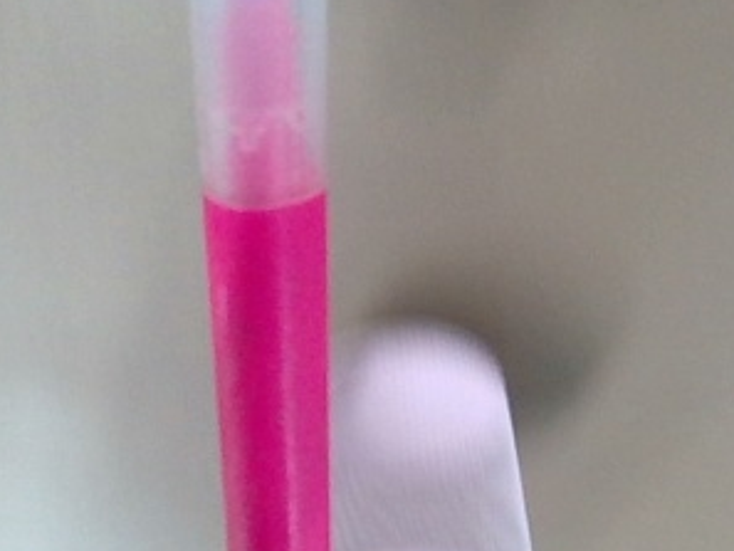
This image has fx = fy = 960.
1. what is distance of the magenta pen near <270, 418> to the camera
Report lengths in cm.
12
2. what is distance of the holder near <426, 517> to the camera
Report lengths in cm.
28
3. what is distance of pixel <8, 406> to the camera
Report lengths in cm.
35
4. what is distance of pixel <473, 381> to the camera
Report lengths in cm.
33
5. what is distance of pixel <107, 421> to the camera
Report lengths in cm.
36
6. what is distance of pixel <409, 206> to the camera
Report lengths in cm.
29
